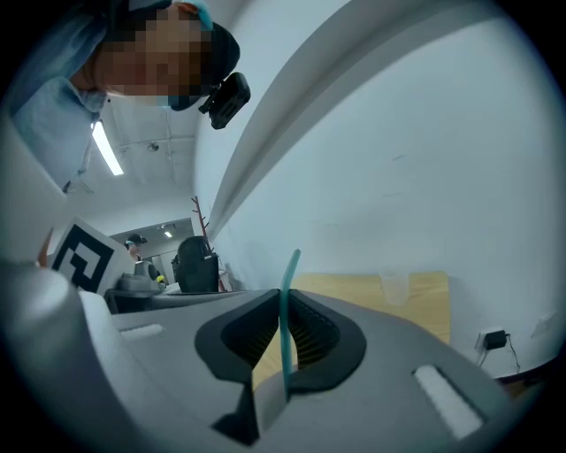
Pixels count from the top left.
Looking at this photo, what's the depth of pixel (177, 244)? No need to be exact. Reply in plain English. Depth: 634 cm.
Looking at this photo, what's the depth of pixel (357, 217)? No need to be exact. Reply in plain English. Depth: 40 cm.
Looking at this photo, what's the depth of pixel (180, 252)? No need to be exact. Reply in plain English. Depth: 72 cm.
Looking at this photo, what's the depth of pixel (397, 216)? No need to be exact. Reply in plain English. Depth: 31 cm.
